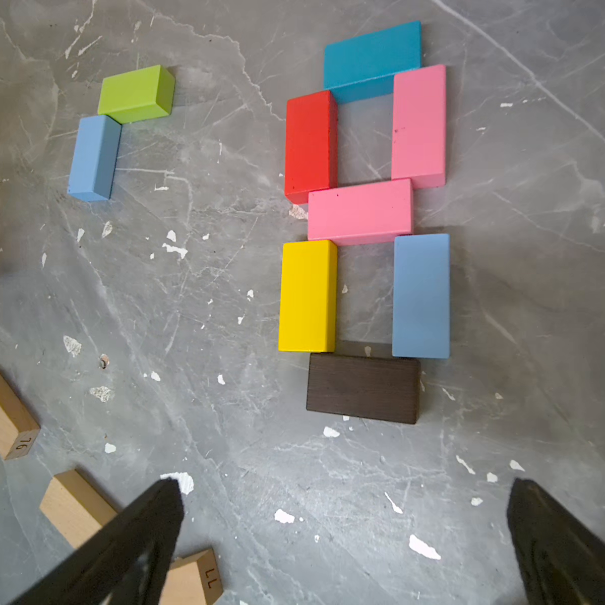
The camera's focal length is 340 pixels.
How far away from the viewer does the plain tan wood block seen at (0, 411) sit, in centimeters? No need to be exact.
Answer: approx. 26 cm
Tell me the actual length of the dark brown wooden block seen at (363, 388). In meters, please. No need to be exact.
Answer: approx. 0.06 m
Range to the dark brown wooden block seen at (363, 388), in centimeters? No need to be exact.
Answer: approx. 18 cm
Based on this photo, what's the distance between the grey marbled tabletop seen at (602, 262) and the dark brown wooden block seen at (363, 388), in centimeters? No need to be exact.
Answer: approx. 13 cm
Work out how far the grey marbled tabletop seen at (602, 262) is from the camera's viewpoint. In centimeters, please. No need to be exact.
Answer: approx. 17 cm
